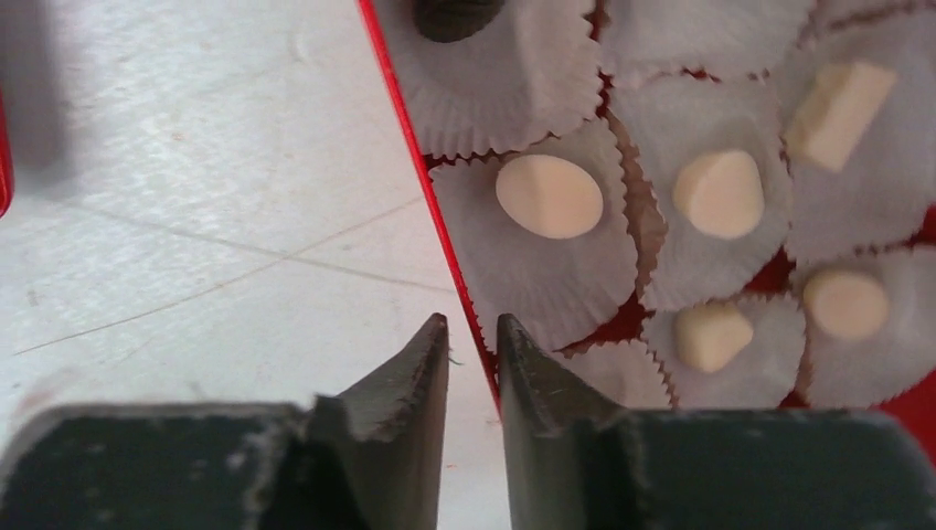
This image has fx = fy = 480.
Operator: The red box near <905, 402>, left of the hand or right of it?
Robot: Right.
